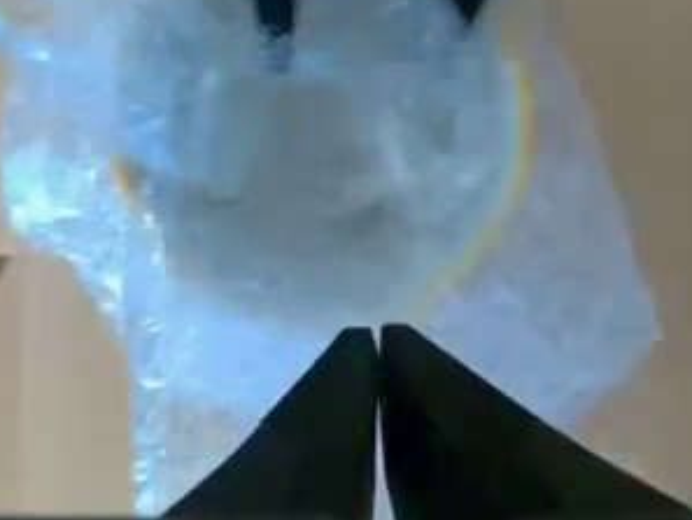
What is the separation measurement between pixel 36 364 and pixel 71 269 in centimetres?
3.5

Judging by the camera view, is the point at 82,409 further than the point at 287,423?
Yes

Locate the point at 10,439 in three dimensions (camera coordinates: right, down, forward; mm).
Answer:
(-116, 62, 256)

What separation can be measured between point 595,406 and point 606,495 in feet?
0.741

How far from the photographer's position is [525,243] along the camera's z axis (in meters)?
0.270

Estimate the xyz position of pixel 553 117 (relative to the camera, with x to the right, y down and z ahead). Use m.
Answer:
(0.073, -0.050, 0.269)

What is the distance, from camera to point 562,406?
0.273m

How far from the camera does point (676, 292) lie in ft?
0.908

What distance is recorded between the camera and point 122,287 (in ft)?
0.832

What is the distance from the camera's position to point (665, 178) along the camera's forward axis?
275 millimetres

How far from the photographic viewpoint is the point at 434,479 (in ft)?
0.255

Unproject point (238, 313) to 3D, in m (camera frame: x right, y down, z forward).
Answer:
(-0.037, 0.018, 0.256)

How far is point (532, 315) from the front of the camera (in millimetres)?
271

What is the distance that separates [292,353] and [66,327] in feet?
0.257

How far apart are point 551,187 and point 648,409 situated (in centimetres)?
8.8

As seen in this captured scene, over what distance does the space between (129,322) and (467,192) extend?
125mm

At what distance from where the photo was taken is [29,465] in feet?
0.843

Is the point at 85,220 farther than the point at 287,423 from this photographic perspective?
Yes

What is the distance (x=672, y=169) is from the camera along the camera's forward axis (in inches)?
10.81

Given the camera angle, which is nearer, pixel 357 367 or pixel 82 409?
pixel 357 367

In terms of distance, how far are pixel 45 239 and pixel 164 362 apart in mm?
58
